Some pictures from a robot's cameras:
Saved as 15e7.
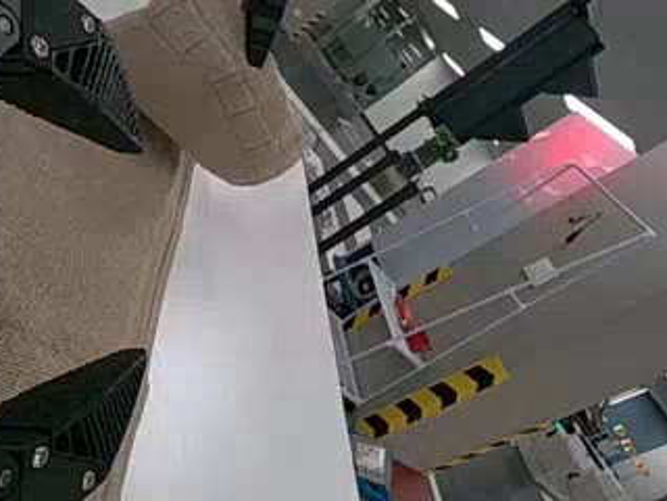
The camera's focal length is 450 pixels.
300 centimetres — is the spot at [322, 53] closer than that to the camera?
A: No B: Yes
A
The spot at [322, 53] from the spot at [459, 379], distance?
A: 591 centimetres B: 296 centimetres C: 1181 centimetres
A
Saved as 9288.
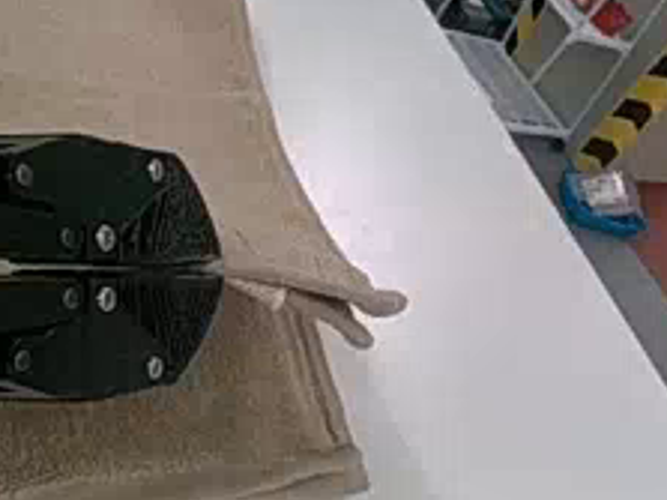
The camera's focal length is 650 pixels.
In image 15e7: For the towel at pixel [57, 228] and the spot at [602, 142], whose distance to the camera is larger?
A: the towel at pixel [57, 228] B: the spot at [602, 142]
B
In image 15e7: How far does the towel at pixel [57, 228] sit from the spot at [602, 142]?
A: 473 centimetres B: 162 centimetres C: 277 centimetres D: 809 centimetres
C
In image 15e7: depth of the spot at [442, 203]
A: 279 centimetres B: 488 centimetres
A
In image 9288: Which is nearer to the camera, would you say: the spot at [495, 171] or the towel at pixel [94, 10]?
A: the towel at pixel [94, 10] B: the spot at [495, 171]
A
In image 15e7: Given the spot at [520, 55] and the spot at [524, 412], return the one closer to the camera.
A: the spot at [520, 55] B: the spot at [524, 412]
A
